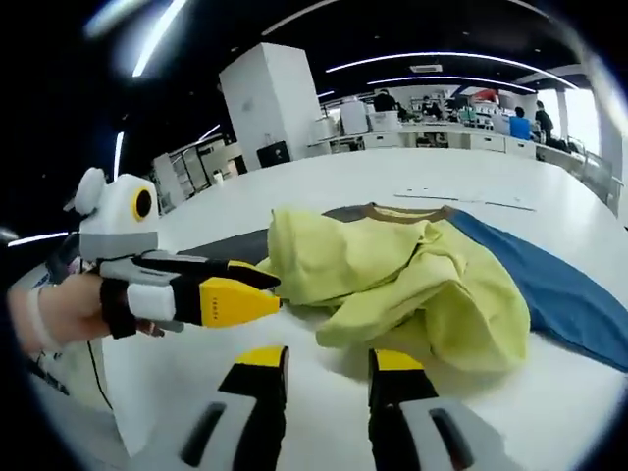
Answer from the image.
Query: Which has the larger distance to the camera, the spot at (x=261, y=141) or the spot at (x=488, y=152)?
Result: the spot at (x=261, y=141)
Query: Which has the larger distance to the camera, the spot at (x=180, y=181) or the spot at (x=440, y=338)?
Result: the spot at (x=180, y=181)
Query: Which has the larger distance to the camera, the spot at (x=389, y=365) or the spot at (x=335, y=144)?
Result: the spot at (x=335, y=144)
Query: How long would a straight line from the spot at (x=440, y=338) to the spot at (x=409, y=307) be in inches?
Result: approximately 1.3 inches
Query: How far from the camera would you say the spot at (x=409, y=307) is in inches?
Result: approximately 4.9 inches
